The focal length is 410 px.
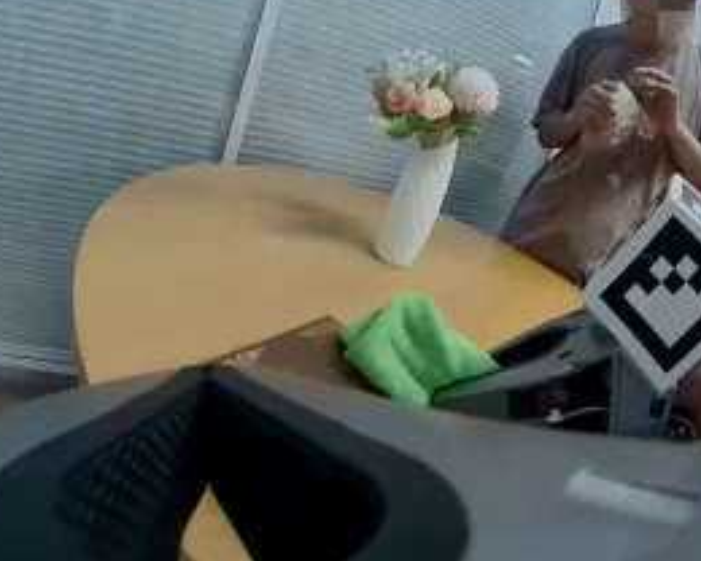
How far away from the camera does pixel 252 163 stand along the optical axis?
0.87m

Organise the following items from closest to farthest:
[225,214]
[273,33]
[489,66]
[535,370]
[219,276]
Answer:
[535,370]
[219,276]
[225,214]
[273,33]
[489,66]

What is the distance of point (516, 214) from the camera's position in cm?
108.0

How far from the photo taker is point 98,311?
0.28 meters

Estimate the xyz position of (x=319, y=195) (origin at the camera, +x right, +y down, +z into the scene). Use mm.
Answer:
(-56, -162, 786)

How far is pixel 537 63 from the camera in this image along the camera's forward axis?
1132 millimetres

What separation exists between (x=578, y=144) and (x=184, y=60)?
0.91 meters

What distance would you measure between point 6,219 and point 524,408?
3.100ft

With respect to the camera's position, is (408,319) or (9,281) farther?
(9,281)

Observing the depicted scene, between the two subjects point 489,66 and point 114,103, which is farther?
point 489,66

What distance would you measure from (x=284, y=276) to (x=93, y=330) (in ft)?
0.76

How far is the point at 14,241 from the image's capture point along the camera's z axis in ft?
2.30

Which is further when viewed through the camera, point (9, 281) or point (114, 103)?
point (9, 281)

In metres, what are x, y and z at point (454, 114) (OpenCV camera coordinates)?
(0.144, -0.207, 0.518)

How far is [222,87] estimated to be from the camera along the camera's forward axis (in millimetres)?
748

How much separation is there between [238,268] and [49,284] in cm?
68.1

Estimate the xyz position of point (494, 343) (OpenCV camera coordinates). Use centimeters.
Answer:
(17.6, 7.9, 52.8)

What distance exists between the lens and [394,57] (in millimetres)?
524

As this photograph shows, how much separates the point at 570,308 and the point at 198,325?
674 mm

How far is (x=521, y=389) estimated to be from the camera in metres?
0.24

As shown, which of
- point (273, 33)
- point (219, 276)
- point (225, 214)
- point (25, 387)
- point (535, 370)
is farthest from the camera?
point (25, 387)

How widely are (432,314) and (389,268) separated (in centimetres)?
30.9

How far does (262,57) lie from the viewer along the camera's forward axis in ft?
2.46
